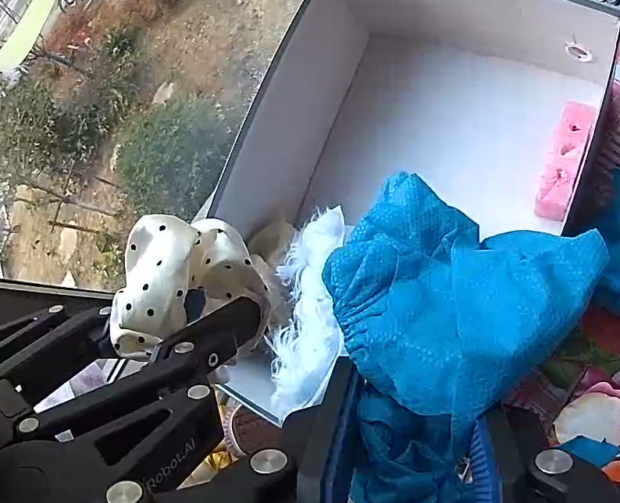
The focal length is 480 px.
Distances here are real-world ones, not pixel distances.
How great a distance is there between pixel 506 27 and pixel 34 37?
1.630 feet

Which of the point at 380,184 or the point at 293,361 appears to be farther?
the point at 380,184

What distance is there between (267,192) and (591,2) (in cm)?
24.5

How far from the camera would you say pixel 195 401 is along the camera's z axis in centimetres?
13.6

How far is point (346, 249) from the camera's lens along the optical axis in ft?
0.420

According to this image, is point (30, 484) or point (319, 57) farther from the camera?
point (319, 57)

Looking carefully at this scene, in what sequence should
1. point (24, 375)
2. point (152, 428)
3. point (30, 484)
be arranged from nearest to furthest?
point (30, 484) < point (152, 428) < point (24, 375)

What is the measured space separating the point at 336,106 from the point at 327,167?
0.164 ft

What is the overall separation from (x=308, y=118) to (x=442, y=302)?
270mm

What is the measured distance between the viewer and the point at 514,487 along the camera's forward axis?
6.9cm

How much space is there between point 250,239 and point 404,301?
9.48 inches

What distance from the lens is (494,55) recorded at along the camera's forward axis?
0.320m

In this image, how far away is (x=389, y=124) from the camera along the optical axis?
1.173 ft

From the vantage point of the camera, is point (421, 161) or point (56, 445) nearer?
point (56, 445)

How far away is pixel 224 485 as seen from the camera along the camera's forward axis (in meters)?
0.074

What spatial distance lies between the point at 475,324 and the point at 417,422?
0.028 metres

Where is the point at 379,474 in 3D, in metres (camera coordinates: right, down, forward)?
(0.015, 0.055, 0.109)

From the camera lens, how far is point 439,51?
0.344 meters

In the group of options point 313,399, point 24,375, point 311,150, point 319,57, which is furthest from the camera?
point 311,150

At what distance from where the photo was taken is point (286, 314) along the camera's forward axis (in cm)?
30.8

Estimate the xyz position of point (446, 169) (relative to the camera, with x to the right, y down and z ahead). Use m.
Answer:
(0.096, -0.059, 0.330)

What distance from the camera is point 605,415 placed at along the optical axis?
0.206m

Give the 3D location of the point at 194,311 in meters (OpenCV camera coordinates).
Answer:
(-0.046, 0.023, 0.187)
